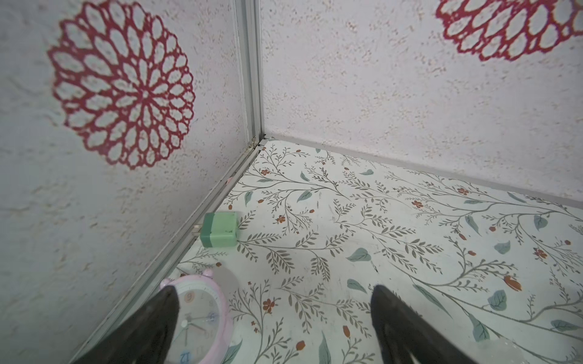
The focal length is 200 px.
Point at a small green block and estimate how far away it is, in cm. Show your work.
Pixel: (219, 230)
Endpoints: (199, 229), (238, 229)
Size in pixels = 238 - 199 = 39 px
Physical size ~ 5.0 cm
Depth = focal length * physical size / size in pixels = 200 * 5.0 / 39 = 25.6 cm
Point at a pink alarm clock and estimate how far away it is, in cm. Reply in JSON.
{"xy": [199, 315], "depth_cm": 20.1}
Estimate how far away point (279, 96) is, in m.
0.463
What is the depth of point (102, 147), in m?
0.223
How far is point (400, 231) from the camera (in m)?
0.285
